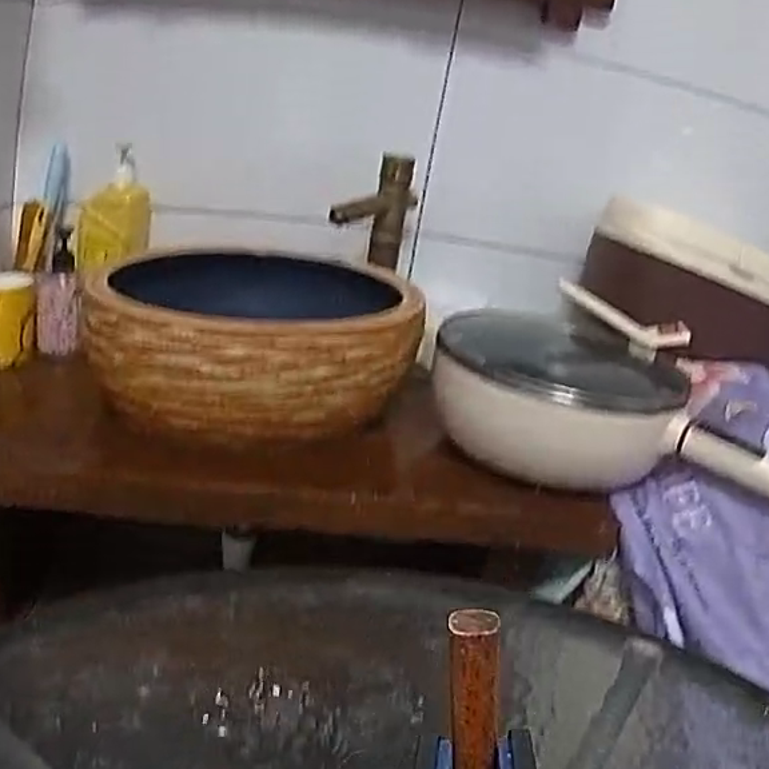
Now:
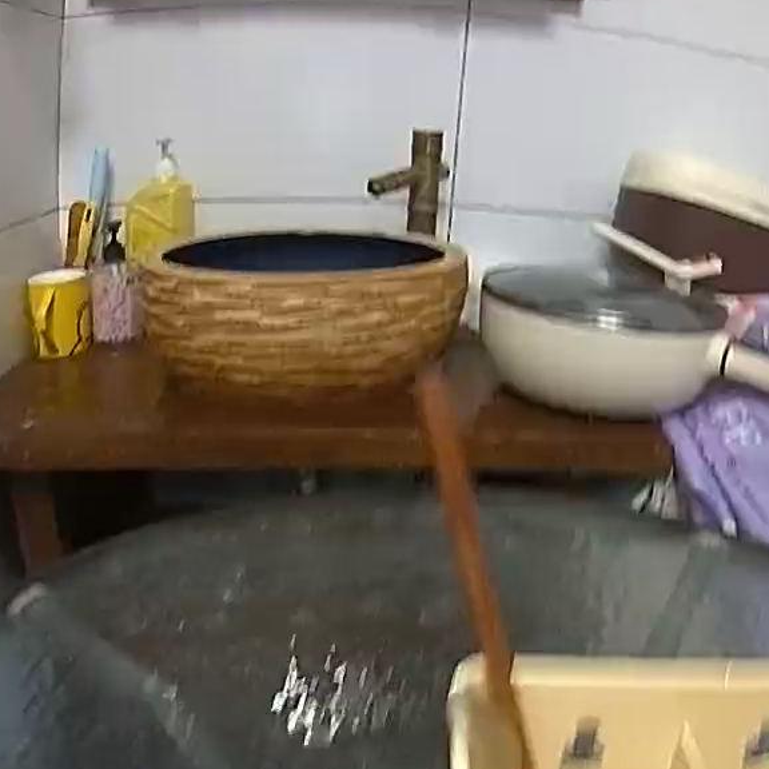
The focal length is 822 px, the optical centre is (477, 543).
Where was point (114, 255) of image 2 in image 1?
[63, 264]
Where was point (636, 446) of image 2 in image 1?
[581, 523]
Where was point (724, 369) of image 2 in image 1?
[680, 449]
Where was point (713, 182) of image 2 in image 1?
[690, 238]
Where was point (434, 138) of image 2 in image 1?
[405, 165]
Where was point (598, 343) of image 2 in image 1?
[551, 418]
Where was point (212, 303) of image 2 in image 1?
[153, 344]
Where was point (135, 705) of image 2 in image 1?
out of view
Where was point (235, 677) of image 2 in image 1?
out of view
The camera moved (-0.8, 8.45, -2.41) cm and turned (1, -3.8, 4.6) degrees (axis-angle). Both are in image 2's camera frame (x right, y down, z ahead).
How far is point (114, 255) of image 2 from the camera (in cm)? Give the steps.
Match in image 1: (63, 264)
Lens distortion: too large to triangulate
Estimated depth ≈ 96.0 cm
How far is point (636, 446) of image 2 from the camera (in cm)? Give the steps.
Match in image 1: (581, 523)
Lens distortion: small
With the camera's turn undone = (581, 523) rotated by (-1, 3.8, -4.6) degrees = (635, 527)
Parallax in y = 527 − 446 = 81 px
Pixels from centre = 527 − 543 = -16 px
Depth = (focal length × move down − pixels from centre × move ahead) ÷ parallax = (822 × 8.45 − (-16) × (-2.41)) ÷ 81 = (6945.9 − 38.56) ÷ 81 = 6907.34 ÷ 81 = 85.3 cm
